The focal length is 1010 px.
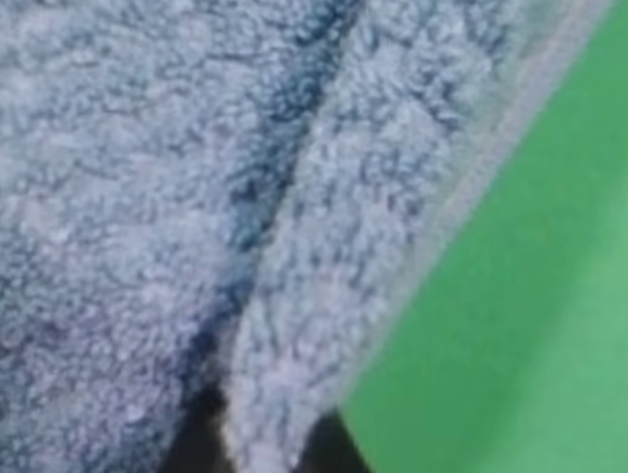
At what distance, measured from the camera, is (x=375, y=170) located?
4.48 inches

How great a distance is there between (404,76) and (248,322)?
0.108ft

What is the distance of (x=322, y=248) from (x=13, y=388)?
0.131 feet

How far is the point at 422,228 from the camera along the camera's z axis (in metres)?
0.115

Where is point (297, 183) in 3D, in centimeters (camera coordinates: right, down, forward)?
(-0.2, -0.6, 11.5)

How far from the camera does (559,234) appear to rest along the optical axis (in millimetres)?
117

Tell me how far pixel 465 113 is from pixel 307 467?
4.2 cm

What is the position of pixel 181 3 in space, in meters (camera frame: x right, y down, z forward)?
(-0.015, -0.027, 0.114)

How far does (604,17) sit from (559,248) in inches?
1.03

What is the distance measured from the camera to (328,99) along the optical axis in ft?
0.372

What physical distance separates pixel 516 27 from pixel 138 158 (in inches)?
1.77

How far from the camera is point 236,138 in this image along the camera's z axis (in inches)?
4.55

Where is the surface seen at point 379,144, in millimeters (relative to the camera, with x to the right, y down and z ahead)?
(7, -10, 113)

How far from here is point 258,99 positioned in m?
0.115

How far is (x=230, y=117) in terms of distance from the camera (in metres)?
0.115

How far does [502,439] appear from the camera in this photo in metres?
0.120

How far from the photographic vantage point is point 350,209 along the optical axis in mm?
114
